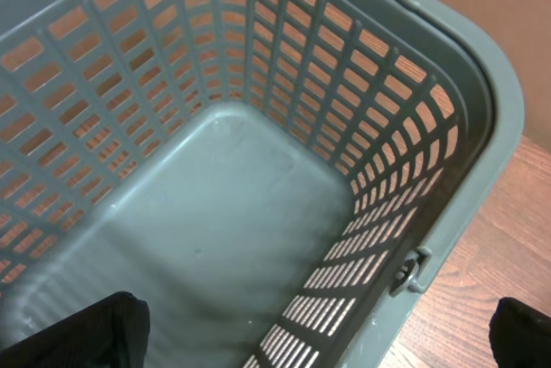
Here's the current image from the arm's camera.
left or right for the grey basket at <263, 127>
Going by the photo, left.

Question for the scene: gripper goes 20 centimetres ahead in its facing direction — is the grey basket still beyond it? Answer yes or no.
Yes.

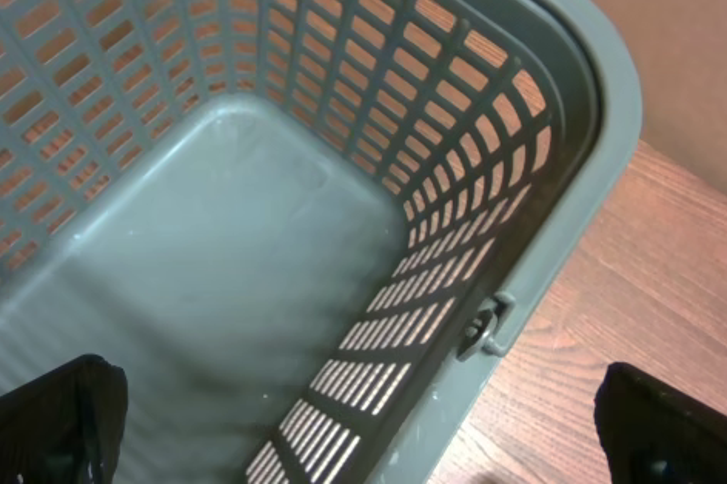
left or right for the grey basket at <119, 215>
Going by the photo, left.

Question for the scene: gripper goes 16 centimetres ahead in its facing direction — is the grey basket still beyond it? Answer yes or no.
Yes.

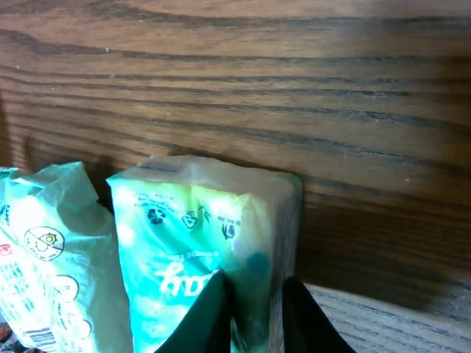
left or right for the green packet at <206, 211>
Going by the photo, left.

